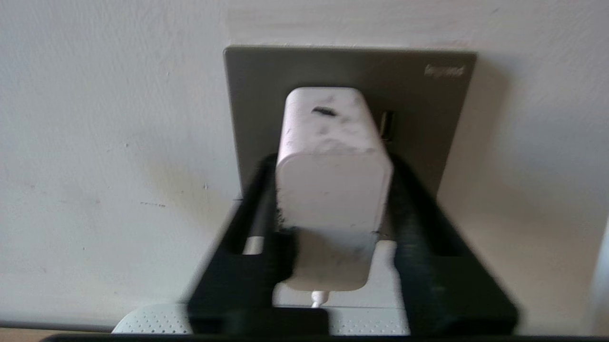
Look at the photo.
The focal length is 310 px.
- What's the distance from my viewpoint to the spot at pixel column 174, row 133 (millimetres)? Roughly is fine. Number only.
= 148
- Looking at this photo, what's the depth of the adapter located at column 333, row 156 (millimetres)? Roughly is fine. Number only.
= 84
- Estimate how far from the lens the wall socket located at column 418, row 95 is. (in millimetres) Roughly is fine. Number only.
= 121
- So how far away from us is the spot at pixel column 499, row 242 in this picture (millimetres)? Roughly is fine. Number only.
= 172
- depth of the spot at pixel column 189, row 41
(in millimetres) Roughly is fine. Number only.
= 125
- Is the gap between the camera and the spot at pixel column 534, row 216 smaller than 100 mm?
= No.
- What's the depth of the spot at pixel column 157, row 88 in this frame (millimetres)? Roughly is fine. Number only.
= 137
